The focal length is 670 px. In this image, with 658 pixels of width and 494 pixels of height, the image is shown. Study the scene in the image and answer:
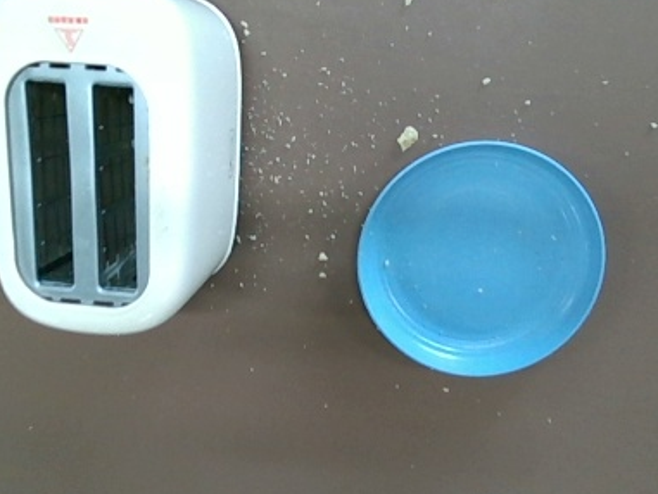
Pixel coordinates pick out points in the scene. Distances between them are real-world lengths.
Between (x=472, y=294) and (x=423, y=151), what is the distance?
12.8 centimetres

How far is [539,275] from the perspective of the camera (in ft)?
1.83

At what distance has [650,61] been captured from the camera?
1.703 feet

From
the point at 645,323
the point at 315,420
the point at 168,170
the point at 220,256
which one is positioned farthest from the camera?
the point at 315,420

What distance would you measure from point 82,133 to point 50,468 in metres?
0.40

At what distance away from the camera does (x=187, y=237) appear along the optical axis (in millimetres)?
423

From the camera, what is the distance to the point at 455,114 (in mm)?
539

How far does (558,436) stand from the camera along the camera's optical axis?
603mm

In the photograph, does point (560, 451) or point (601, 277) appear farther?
point (560, 451)

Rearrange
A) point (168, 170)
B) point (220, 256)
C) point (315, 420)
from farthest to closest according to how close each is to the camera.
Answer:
point (315, 420), point (220, 256), point (168, 170)

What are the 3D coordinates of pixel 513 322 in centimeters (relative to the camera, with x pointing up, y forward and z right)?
(-6.4, 57.1, 15.7)

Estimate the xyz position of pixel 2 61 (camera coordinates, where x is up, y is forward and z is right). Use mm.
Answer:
(107, 385, -189)

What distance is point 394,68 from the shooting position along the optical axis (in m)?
0.53

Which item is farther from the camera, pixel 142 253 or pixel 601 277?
pixel 601 277

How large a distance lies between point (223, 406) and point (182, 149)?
299mm

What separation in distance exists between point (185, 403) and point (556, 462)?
13.65 inches

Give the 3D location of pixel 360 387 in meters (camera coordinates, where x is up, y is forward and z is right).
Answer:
(-0.128, 0.604, 0.028)

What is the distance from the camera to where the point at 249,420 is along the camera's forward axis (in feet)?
2.04

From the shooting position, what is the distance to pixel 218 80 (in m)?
0.46

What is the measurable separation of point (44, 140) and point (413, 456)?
0.42 meters

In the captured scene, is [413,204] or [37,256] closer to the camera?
[37,256]

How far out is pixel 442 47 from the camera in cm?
52.7

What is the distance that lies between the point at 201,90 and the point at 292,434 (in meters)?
0.34
